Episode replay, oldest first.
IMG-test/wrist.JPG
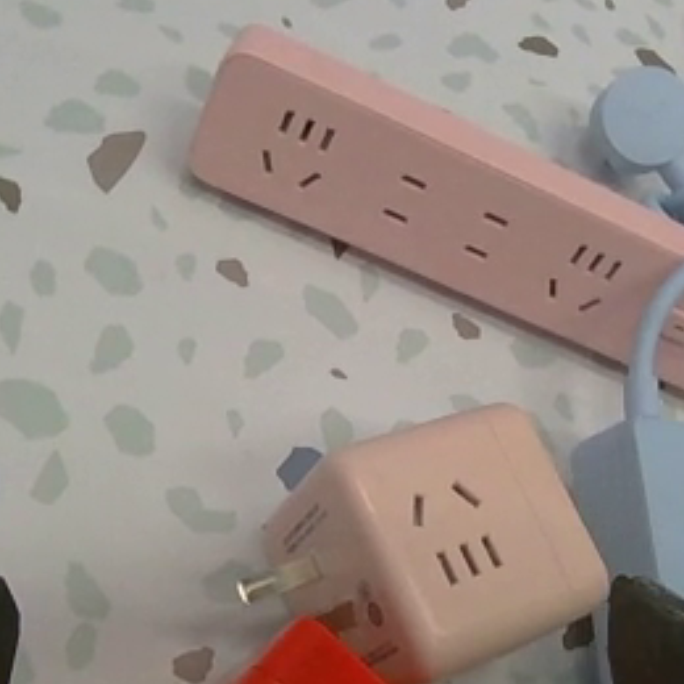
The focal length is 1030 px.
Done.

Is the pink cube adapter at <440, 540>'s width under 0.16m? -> yes
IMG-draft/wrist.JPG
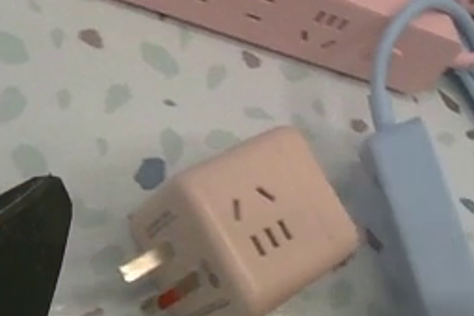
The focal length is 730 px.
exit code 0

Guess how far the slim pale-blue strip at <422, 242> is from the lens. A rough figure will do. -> ~0.31m
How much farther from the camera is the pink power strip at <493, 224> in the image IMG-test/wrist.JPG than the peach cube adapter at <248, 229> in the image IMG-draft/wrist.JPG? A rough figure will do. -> 0.06m
